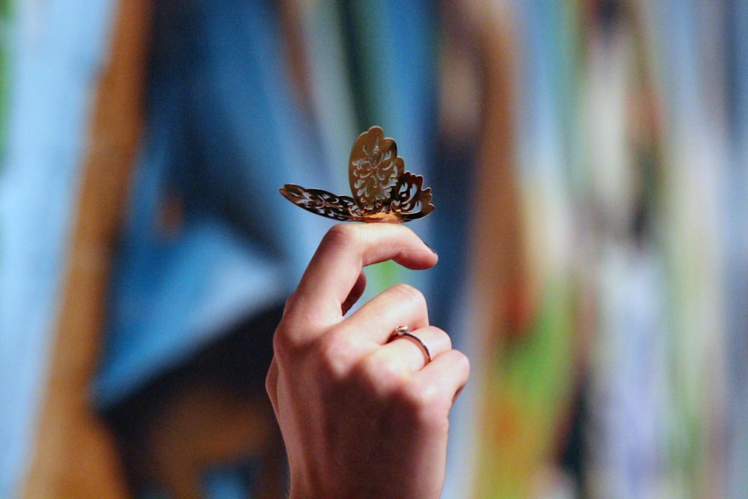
* **range to the metal butterfly figurine at pixel <369, 186>:** 39.4 centimeters
* **distance from the metal butterfly figurine at pixel <369, 186> to the spot at <69, 134>:** 19.3 centimeters
* **the spot at <20, 354> distance to camera:** 47.9 centimeters
* **distance from camera to the spot at <28, 109>:** 48.4 centimeters
